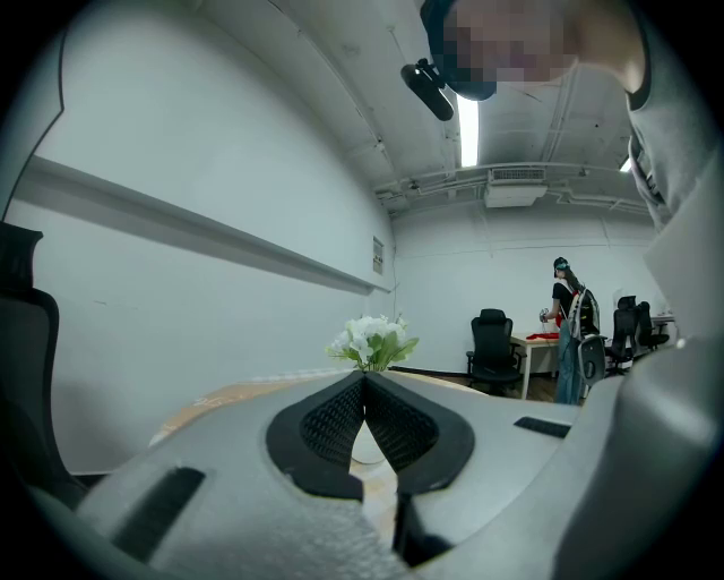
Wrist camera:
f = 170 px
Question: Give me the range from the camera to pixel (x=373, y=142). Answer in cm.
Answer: 165.2

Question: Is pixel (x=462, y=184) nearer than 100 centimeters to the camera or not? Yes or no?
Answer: no

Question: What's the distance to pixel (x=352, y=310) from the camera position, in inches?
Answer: 83.9

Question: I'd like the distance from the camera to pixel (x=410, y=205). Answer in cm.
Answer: 304.1

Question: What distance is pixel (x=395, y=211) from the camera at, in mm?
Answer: 3151

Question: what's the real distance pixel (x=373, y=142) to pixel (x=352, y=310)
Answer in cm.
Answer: 207.9

